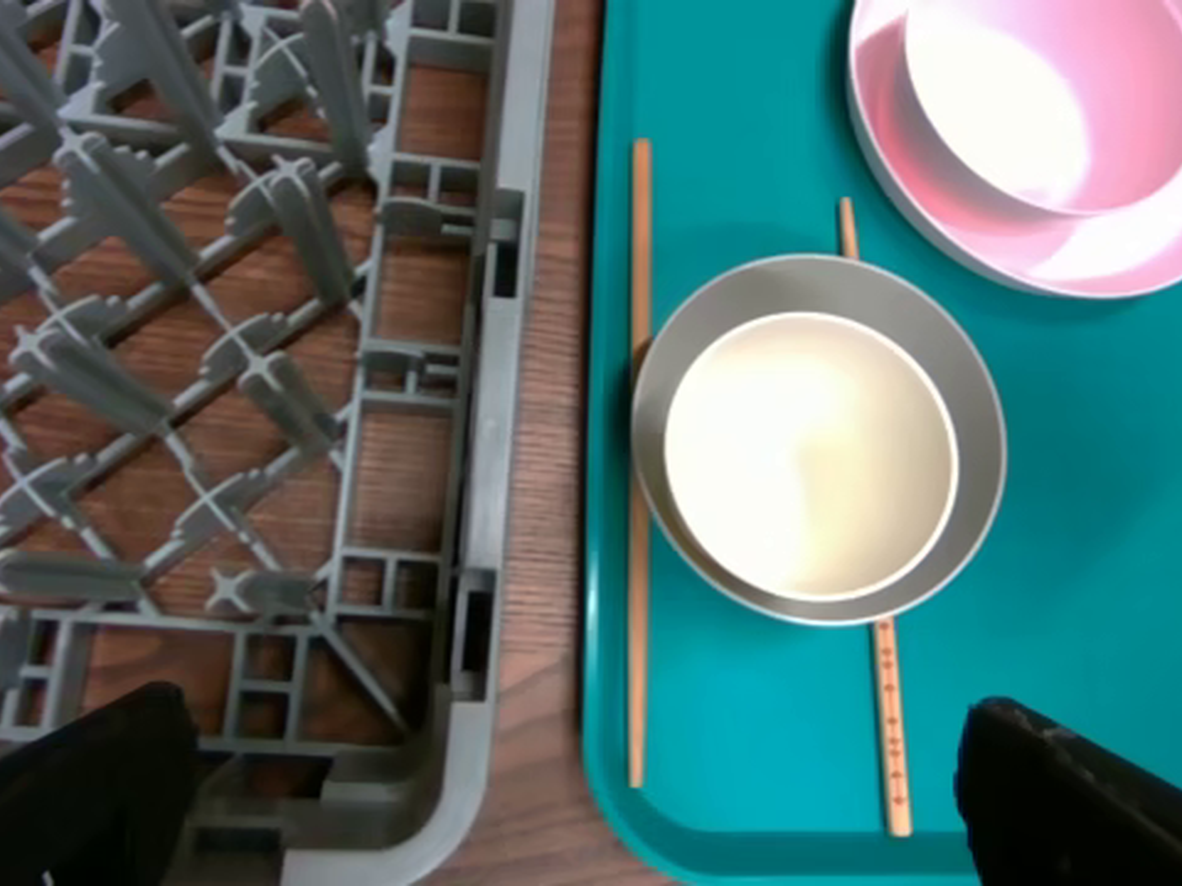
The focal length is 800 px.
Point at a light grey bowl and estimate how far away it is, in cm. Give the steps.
Pixel: (976, 456)
Endpoints: (631, 441), (1005, 441)
Size in pixels = 1005 - 631 = 374 px
Actual size: about 11.9 cm
Distance = focal length * actual size / size in pixels = 800 * 11.9 / 374 = 25.5 cm
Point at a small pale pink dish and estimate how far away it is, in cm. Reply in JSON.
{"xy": [1025, 99], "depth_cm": 34.6}
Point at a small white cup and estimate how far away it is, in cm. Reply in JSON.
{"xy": [806, 456], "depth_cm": 21.5}
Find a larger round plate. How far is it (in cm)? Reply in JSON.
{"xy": [1170, 210], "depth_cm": 34.0}
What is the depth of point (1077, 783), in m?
0.07
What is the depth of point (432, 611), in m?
0.26
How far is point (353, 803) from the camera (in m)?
0.20
